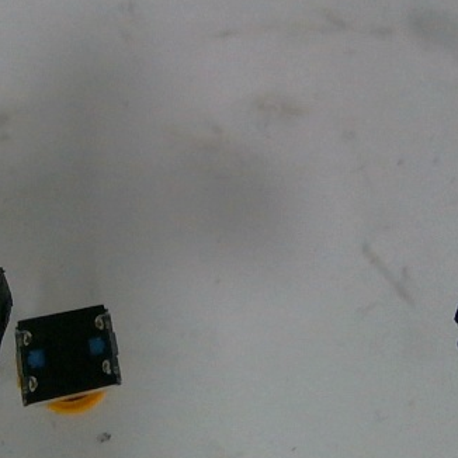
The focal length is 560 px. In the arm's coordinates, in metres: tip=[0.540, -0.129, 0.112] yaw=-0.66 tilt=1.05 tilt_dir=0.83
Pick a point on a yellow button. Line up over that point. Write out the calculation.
Yellow button: pixel (65, 356)
Spot straight below the gripper: (130, 404)
Gap right in the image ≈ -0.031 m
Gap up in the image ≈ 0.007 m
Image right, in the arm's axes = (cos(yaw), sin(yaw)) = (cos(-0.66), sin(-0.66)) = (0.790, -0.613)
Image up, in the arm's axes = (-sin(yaw), cos(yaw)) = (0.613, 0.790)
Move = gap right * image right + gap up * image up = -0.031 * (0.790, -0.613) + 0.007 * (0.613, 0.790) = (-0.020, 0.025) m
Target = tip + move = (0.540, -0.129) + (-0.020, 0.025) = (0.520, -0.104) m
Distance to move = sqrt((-0.020)^2 + 0.025^2) = 0.032 m
Lined up already (within 0.02 m)? 0.032 >= 0.02, so no
